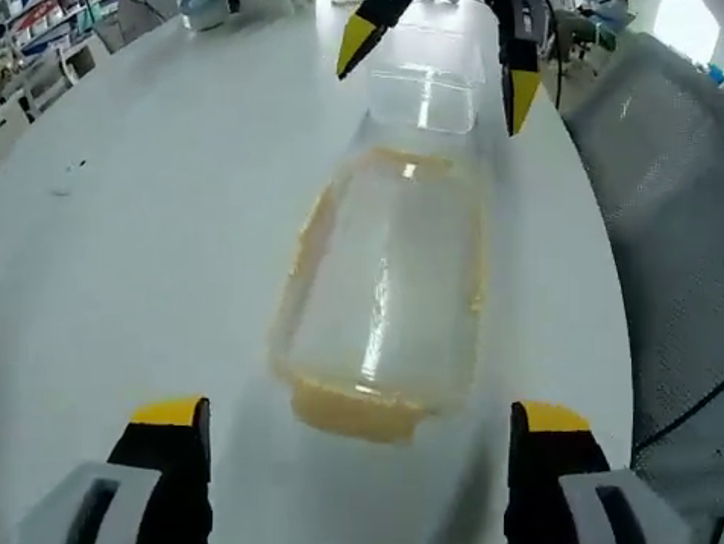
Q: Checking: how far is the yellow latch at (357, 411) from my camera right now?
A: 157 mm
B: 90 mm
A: A
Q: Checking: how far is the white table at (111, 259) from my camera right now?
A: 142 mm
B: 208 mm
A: B
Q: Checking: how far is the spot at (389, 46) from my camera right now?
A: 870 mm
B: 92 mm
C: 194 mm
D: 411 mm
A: D
